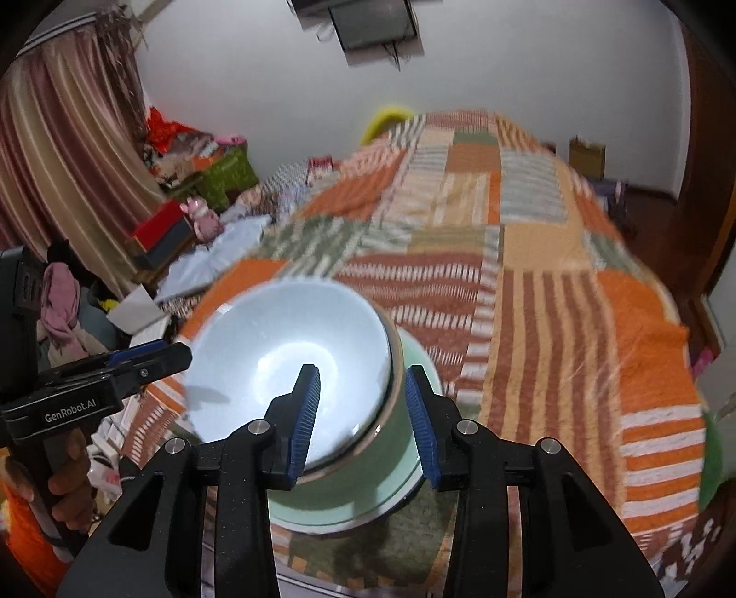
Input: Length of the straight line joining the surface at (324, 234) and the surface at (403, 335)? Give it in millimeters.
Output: 288 millimeters.
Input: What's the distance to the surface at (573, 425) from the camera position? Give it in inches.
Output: 6.1 inches.
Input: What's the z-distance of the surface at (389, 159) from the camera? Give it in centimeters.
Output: 58.2 centimeters.
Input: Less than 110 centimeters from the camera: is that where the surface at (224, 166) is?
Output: No.
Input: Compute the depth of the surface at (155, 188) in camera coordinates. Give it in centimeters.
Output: 135.5 centimeters.
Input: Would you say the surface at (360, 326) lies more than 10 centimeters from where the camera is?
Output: Yes.
